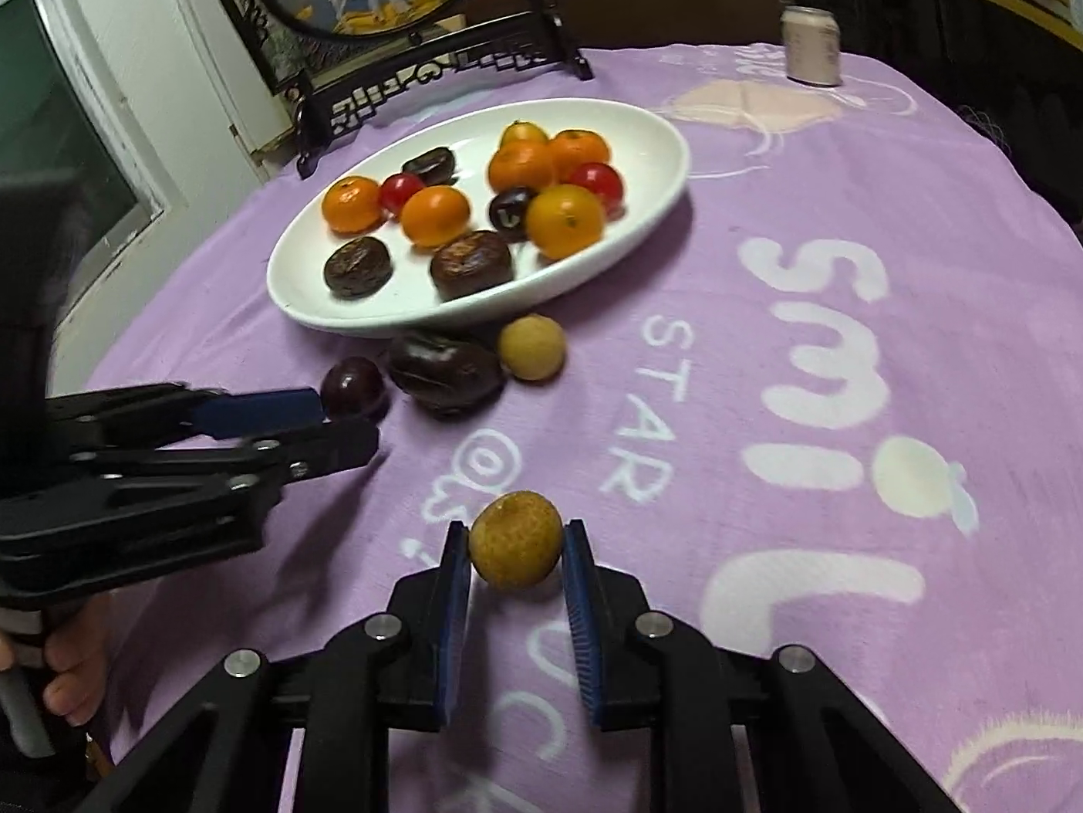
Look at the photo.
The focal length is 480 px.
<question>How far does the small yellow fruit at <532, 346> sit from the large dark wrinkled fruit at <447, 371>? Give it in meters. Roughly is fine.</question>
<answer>about 0.03 meters</answer>
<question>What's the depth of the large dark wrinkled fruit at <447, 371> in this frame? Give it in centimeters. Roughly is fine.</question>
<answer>about 17 centimeters</answer>
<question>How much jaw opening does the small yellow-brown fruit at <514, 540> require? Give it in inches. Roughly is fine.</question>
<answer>about 1 inch</answer>
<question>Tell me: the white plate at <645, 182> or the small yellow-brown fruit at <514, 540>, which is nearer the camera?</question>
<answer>the small yellow-brown fruit</answer>
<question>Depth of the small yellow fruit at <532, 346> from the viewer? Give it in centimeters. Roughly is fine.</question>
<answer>about 17 centimeters</answer>
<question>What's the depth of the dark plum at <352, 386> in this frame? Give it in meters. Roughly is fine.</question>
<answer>about 0.18 meters</answer>
